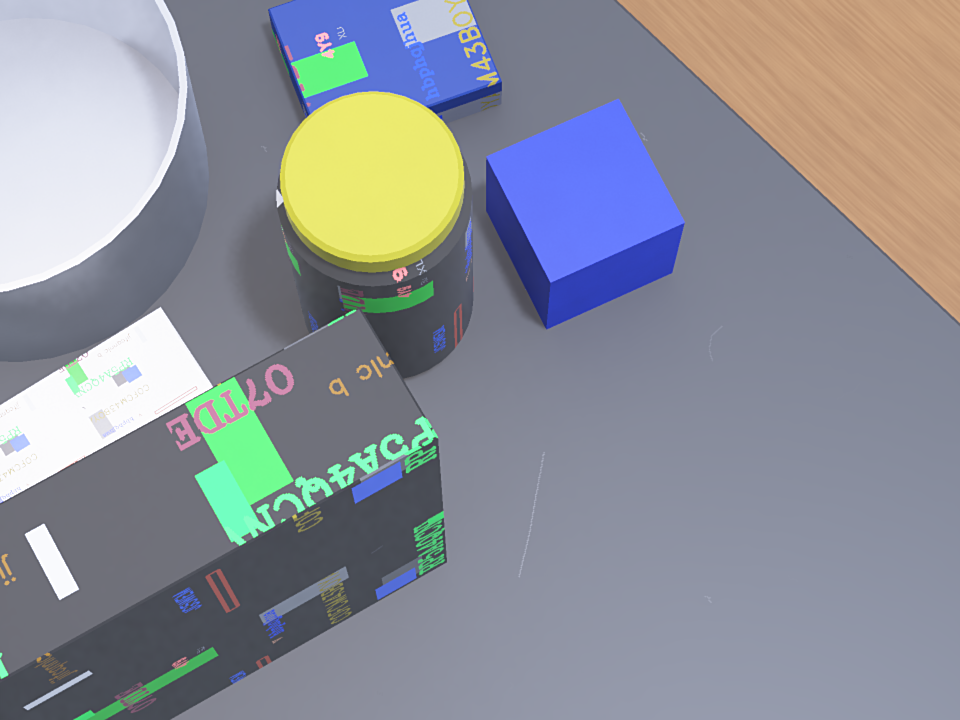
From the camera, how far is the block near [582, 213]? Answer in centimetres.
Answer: 88.9
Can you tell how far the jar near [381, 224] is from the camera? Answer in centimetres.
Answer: 79.6
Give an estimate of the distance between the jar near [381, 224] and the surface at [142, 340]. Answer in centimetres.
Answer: 12.3
